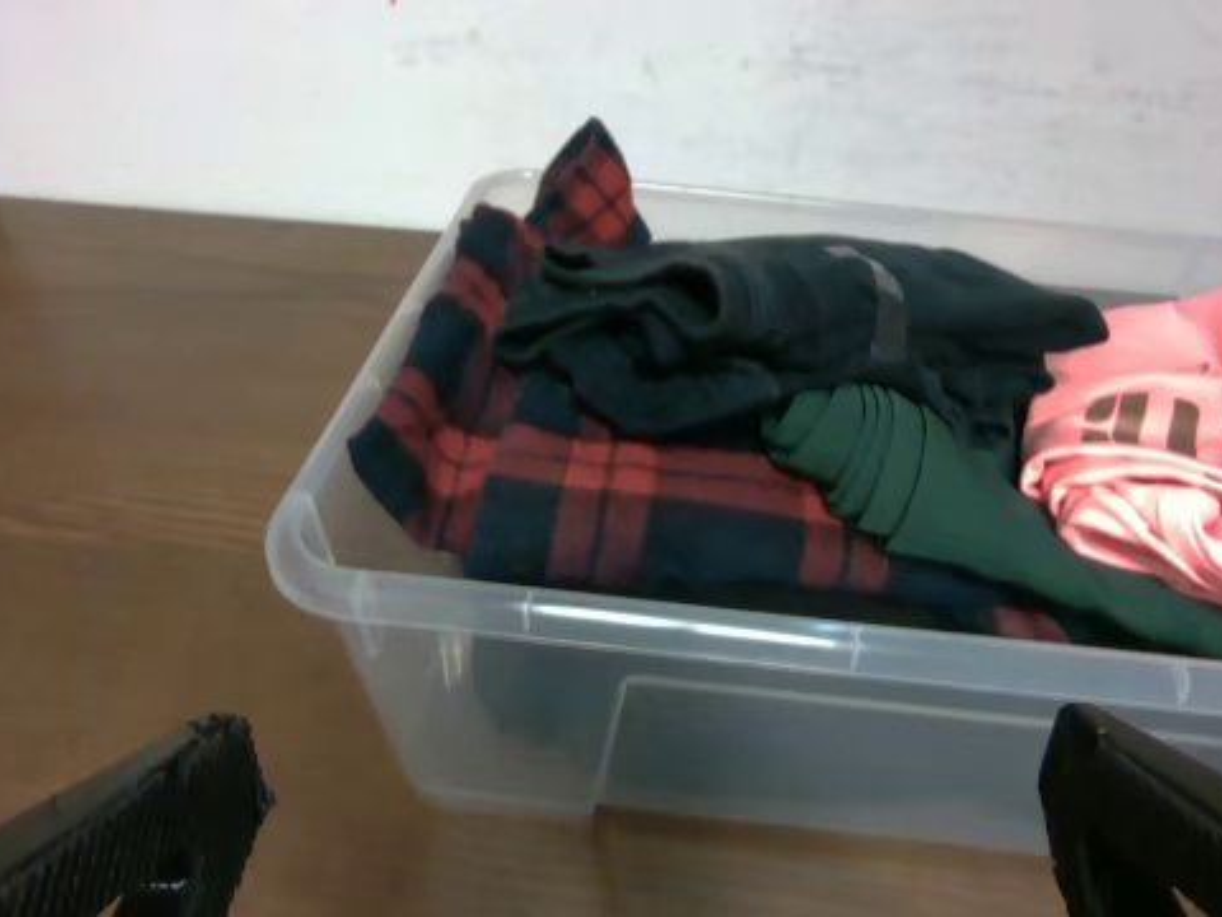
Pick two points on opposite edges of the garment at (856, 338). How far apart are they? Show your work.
Physical span ≈ 21.8 cm
Edges: (500, 333), (1096, 342)
Span in the image = √((1096 − 500)² + (342 − 333)²) = 596 px
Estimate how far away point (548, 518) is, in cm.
25.6
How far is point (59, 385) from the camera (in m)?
0.474
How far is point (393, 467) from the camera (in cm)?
24.6
